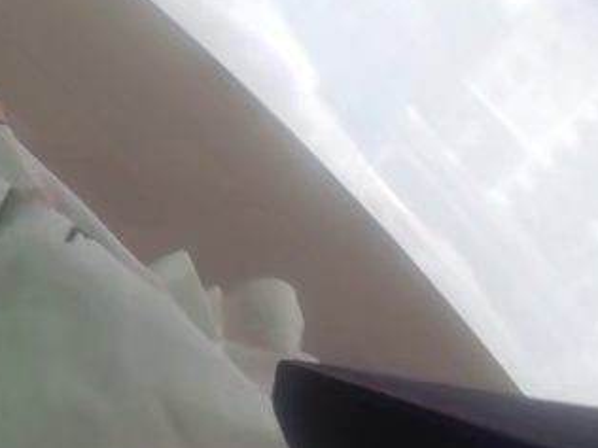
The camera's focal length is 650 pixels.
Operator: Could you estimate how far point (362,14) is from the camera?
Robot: 60.0 cm.
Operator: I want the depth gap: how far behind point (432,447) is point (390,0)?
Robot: 50.6 cm.
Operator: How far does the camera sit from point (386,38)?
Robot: 59.8 cm.
